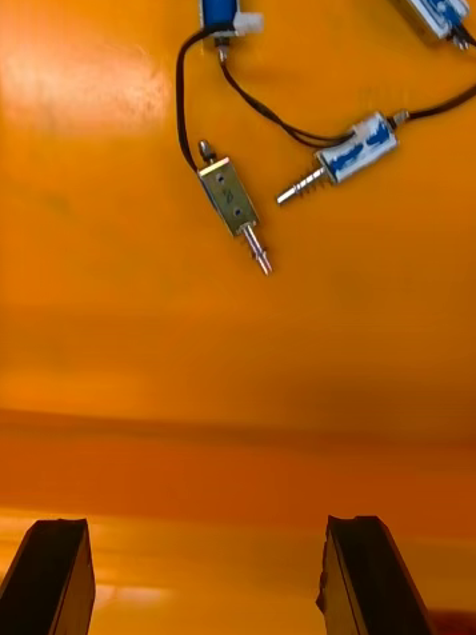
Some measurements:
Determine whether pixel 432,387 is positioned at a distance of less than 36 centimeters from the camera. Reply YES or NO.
YES
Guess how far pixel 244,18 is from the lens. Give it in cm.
About 19.2 centimeters
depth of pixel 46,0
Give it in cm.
About 19.9 centimeters
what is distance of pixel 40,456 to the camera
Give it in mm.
About 223 millimeters
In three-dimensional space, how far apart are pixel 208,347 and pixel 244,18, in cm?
About 13.8 centimeters
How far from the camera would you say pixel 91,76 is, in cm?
About 20.7 centimeters
